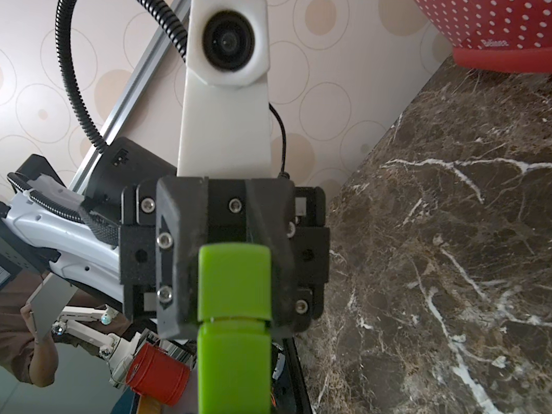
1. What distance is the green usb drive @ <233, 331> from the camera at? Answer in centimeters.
8.3 centimeters
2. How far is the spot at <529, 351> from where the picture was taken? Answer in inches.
10.9 inches
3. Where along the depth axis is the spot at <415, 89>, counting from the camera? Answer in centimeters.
73.8 centimeters
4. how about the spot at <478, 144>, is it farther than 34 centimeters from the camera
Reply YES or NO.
YES
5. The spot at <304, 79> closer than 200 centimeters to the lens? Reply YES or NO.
YES
